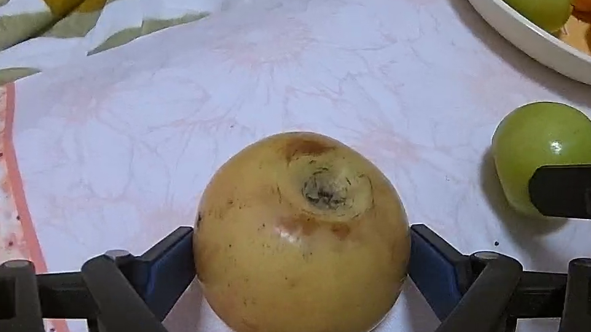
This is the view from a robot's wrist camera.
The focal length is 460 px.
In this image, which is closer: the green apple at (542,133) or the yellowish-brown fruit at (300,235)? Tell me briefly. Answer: Pretty sure it's the yellowish-brown fruit.
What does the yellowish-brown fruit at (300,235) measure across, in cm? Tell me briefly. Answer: Looks like 6.4 cm.
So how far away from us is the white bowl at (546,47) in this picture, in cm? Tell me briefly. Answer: It's roughly 22.0 cm from the lens.
